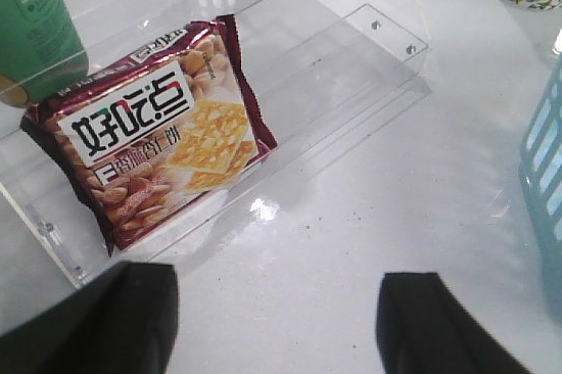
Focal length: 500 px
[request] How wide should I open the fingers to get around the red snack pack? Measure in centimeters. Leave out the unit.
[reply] 13.7
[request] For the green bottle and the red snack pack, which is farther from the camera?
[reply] red snack pack
